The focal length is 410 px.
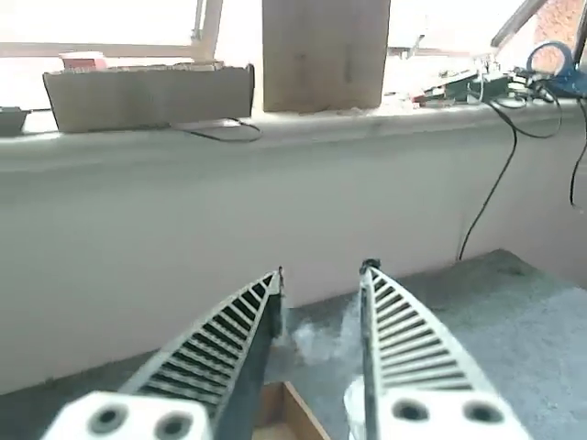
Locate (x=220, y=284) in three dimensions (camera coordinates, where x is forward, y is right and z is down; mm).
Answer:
(534, -95, 83)

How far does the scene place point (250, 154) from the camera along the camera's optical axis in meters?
0.498

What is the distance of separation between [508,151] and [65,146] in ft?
2.218

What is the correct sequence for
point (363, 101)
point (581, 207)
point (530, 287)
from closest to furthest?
1. point (363, 101)
2. point (530, 287)
3. point (581, 207)

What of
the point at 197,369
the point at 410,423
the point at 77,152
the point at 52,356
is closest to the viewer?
the point at 410,423

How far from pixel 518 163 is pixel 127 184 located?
25.99 inches

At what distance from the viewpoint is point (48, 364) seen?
1.512ft

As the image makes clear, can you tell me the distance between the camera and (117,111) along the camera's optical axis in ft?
1.257

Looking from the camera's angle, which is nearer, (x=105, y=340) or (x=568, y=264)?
(x=105, y=340)

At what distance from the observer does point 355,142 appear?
1.846 ft

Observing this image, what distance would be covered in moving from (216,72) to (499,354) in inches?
18.21

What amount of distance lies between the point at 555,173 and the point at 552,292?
28.4cm

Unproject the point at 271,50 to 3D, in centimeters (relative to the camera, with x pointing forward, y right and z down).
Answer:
(50.3, -2.8, -20.5)

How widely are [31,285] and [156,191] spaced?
0.158 m

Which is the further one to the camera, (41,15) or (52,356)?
(41,15)

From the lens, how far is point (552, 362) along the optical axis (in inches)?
19.52

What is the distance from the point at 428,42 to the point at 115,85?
1.025 metres

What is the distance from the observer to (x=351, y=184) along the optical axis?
0.584m

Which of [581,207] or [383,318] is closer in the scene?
[383,318]

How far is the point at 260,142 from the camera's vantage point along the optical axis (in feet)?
1.554

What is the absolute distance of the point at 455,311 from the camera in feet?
1.972

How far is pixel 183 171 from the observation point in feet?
1.532

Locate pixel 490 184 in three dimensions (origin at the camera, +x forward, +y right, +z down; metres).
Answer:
(0.728, 0.344, -0.062)
